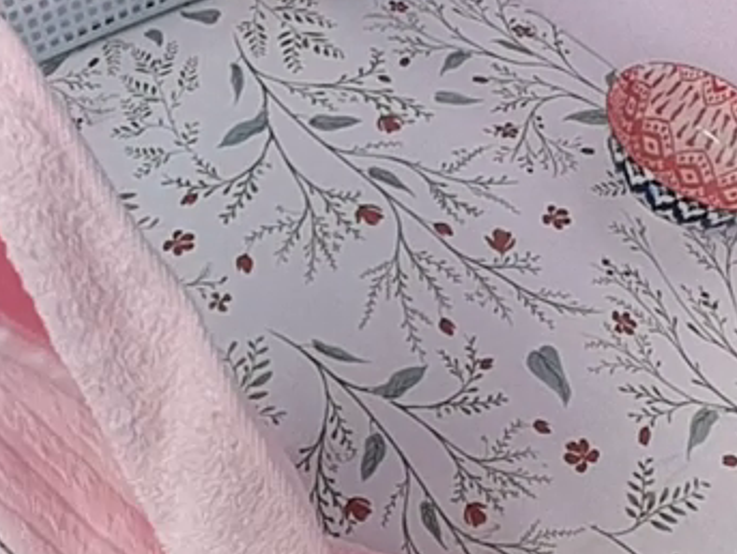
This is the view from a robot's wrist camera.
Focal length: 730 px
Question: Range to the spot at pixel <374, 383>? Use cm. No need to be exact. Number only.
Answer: 35

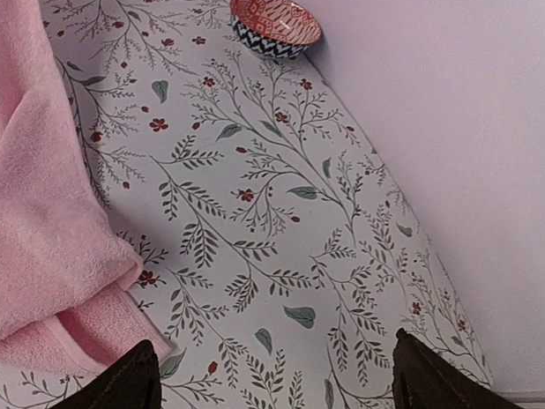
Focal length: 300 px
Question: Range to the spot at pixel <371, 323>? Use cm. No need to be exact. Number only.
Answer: 27

